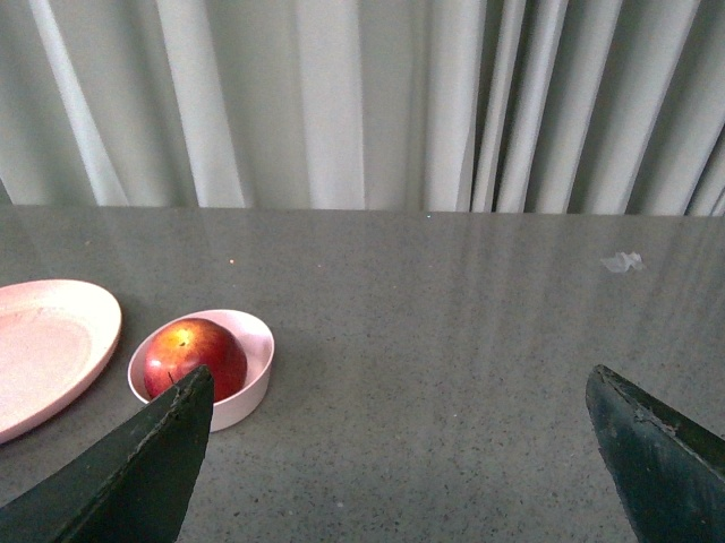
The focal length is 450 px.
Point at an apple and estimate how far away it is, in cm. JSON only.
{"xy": [187, 344], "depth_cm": 35.5}
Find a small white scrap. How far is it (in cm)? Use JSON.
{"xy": [623, 260], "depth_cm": 60.3}
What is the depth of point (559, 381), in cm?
41.5
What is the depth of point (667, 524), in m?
0.08
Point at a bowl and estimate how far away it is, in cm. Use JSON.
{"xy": [255, 338], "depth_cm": 42.9}
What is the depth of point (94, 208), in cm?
78.1
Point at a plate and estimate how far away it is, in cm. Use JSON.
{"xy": [59, 322], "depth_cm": 48.8}
